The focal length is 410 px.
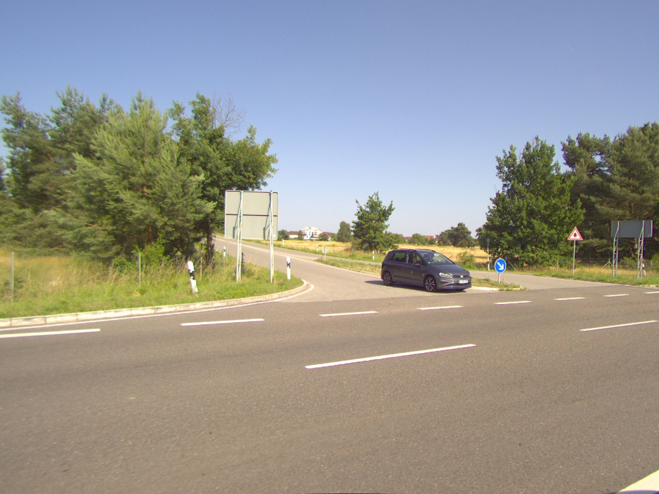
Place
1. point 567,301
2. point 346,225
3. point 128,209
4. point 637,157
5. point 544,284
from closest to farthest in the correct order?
point 567,301
point 128,209
point 544,284
point 637,157
point 346,225

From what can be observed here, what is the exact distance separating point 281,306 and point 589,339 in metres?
6.70

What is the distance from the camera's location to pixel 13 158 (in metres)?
31.2

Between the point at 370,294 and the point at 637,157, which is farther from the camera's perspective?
the point at 637,157

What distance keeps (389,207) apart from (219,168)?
30754 mm

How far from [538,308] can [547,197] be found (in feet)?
86.3

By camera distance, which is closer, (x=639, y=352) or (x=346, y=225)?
(x=639, y=352)

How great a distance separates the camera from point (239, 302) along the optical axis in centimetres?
1106

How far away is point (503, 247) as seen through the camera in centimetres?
3456

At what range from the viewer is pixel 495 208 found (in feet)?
114

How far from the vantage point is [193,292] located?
11171mm

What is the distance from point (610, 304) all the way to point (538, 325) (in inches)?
207

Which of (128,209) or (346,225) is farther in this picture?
(346,225)

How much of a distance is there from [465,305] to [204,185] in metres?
12.1

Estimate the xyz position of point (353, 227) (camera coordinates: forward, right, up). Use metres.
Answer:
(49.31, 2.97, 2.28)

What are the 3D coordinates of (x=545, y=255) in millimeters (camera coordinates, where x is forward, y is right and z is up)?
(34074, 18657, -742)

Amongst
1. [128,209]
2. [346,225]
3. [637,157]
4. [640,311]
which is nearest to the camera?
[640,311]

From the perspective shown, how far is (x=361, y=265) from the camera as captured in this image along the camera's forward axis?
26.4 m

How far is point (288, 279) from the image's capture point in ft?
53.8

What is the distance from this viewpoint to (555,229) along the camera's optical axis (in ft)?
109

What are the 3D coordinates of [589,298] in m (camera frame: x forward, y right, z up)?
(12.84, 8.51, -1.63)

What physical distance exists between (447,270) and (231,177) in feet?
33.6

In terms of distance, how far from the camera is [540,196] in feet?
110
